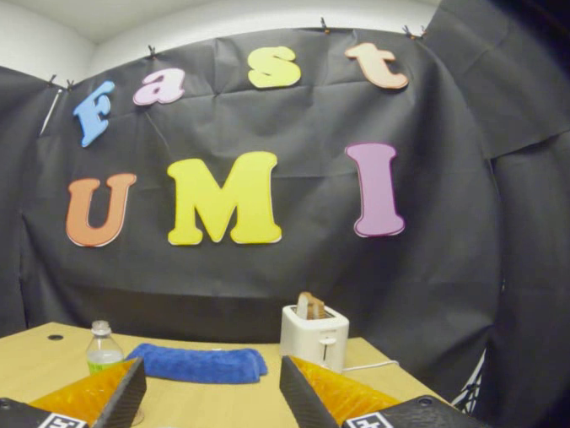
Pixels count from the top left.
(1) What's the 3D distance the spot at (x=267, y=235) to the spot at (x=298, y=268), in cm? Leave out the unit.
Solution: 13.4
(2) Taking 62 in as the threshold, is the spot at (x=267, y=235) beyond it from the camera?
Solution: nope
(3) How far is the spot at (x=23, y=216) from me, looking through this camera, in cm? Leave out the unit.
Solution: 78.9
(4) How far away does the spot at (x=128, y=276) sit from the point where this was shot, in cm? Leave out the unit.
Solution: 76.4
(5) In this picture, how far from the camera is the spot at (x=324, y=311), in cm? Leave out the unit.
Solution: 61.0
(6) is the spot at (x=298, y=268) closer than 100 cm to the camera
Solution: yep
